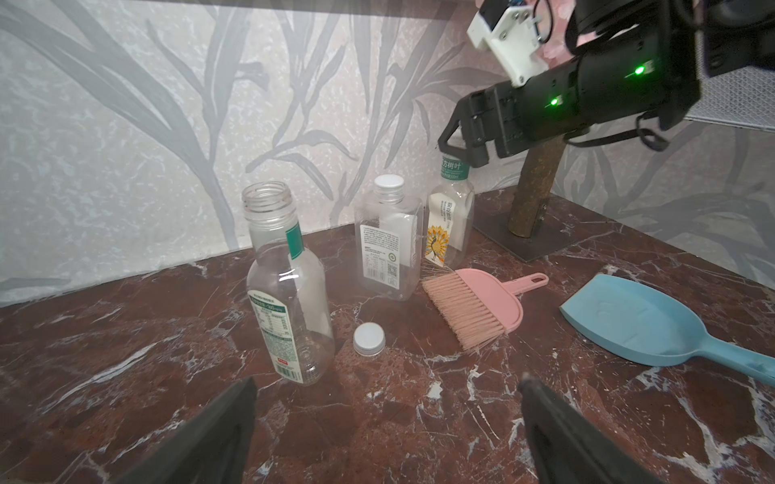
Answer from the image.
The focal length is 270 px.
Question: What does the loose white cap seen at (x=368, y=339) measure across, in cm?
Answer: approximately 4.0 cm

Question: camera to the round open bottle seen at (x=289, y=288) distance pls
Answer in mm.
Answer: approximately 237 mm

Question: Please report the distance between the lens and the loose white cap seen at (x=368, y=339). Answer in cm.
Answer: approximately 33.6 cm

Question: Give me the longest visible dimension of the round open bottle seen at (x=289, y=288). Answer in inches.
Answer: approximately 7.8 in

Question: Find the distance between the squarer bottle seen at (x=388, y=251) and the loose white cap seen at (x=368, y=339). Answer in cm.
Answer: approximately 10.8 cm

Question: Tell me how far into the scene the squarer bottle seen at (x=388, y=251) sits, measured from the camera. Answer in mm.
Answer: approximately 367 mm

